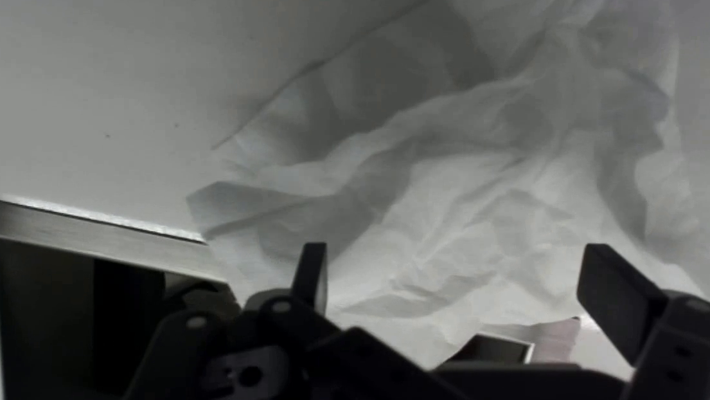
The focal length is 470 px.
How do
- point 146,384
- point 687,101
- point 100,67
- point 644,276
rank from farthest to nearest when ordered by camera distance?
point 100,67 > point 687,101 > point 644,276 > point 146,384

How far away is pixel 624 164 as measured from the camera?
177 mm

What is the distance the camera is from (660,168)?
0.18m

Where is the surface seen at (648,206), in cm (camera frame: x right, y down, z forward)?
(11.2, 0.2, 17.8)

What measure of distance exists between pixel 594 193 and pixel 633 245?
2.5 cm

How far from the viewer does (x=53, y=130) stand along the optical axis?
205 millimetres

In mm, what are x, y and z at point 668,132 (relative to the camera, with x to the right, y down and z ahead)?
(116, -25, 173)

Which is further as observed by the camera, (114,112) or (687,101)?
(114,112)

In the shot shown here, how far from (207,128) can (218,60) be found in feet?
0.09

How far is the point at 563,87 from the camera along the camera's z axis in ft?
0.57

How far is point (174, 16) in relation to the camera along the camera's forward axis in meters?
0.18

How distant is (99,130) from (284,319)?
14.3cm

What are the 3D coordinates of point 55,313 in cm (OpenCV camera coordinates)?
(-16.9, 6.4, 26.7)

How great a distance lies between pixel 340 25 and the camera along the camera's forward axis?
0.588 ft

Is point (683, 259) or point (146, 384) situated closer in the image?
point (146, 384)

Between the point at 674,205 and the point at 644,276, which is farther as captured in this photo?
the point at 674,205

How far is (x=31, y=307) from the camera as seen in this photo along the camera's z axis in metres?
0.25

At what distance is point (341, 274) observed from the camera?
0.18 meters

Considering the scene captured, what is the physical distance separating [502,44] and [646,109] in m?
0.06

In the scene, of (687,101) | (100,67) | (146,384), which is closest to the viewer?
(146,384)

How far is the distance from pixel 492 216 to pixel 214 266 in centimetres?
12.2

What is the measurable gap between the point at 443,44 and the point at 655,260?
0.383 ft

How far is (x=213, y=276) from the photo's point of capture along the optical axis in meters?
0.21
